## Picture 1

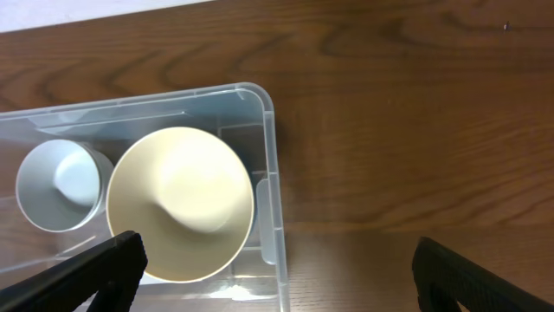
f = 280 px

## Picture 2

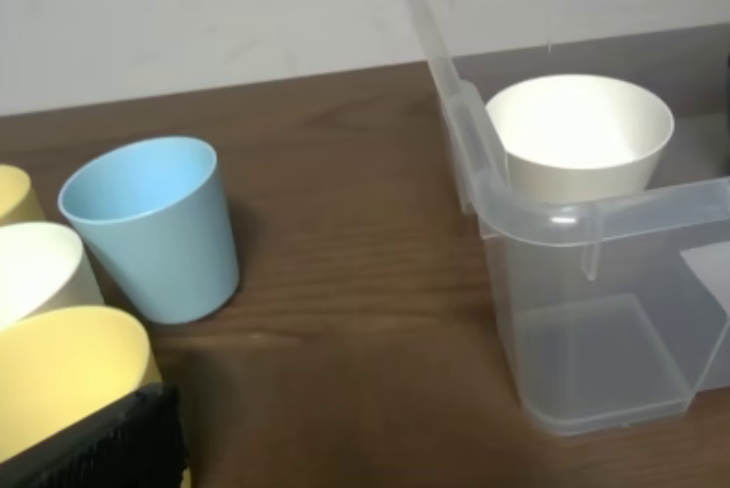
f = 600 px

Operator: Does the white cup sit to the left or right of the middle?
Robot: left
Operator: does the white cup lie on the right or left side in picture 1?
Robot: left
